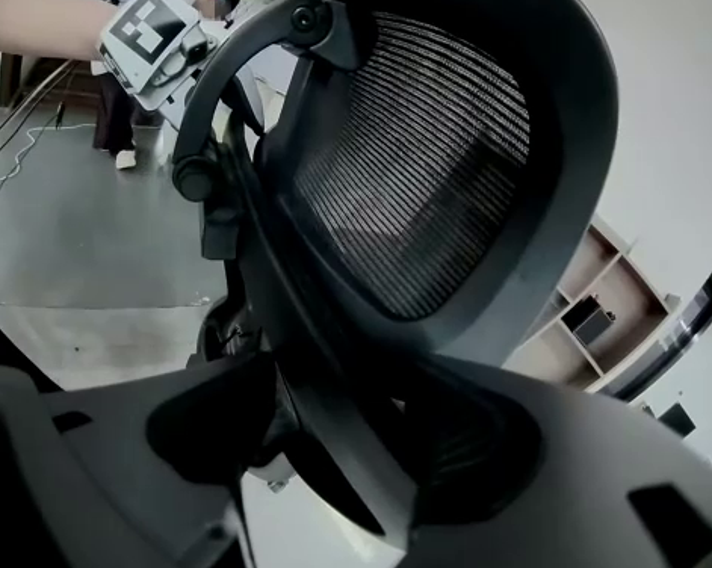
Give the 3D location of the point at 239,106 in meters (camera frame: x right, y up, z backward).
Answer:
(-0.138, 0.208, -0.200)

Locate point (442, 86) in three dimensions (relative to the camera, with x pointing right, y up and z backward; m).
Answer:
(0.039, 0.083, -0.074)

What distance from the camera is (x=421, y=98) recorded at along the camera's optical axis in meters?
0.079

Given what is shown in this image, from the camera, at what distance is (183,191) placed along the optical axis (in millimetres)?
100

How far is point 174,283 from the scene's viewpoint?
2.487 feet

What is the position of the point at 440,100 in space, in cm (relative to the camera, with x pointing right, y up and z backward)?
(3.8, 7.6, -7.5)

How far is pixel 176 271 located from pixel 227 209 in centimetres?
94.2

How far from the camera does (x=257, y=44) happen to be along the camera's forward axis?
76 millimetres

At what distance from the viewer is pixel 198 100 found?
8.2 cm

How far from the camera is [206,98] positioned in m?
0.083

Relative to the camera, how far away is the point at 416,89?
7.9 centimetres

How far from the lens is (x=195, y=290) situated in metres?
0.788

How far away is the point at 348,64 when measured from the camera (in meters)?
0.084
